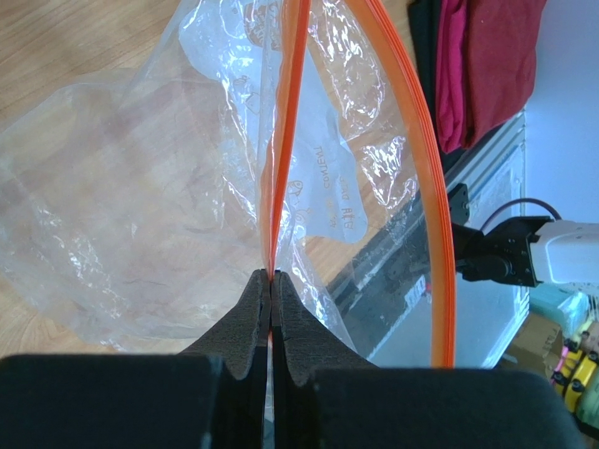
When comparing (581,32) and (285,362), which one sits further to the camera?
(581,32)

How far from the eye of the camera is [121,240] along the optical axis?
0.937ft

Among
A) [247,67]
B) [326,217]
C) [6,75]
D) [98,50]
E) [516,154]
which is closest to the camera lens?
[6,75]

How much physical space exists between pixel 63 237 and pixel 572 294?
358.4 cm

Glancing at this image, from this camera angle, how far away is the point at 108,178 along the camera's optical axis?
0.27 metres

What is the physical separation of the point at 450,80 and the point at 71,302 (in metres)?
0.44

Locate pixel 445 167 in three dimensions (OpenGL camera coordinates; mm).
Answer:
(200, 79, -573)

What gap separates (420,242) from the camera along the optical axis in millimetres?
576

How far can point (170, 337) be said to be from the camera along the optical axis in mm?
335

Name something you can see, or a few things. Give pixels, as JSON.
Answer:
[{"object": "zipper", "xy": [287, 140]}]

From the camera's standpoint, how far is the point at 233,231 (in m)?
0.35

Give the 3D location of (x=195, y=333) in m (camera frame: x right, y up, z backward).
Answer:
(-0.093, -0.096, -0.352)

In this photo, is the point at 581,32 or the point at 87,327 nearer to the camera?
the point at 87,327

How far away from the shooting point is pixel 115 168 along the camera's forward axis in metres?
0.27

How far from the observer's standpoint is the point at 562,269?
1.467ft

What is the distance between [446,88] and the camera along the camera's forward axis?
0.48 meters

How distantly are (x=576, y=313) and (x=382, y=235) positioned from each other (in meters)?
3.36

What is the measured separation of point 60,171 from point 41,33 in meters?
0.08
